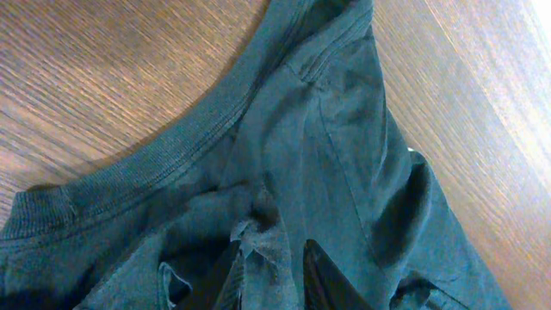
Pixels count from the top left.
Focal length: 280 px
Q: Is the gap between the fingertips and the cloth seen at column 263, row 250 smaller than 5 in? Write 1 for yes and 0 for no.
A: 1
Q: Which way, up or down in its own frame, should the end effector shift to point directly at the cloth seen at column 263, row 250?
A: down
